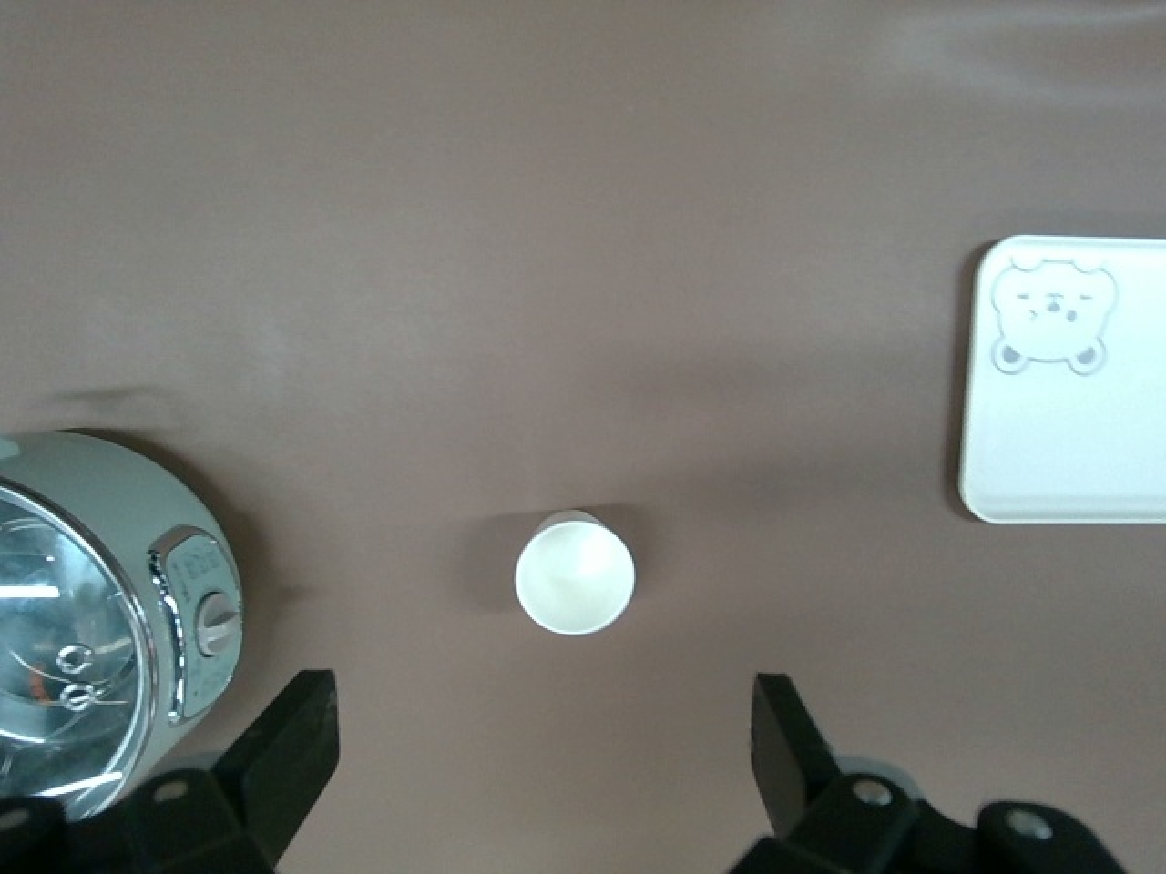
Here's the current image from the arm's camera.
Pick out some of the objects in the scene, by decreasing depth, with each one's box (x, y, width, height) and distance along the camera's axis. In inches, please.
- white plastic tray: [960, 237, 206, 287]; 21.8 in
- white cup: [516, 510, 120, 125]; 21.0 in
- white electric egg cooker: [0, 432, 242, 387]; 15.8 in

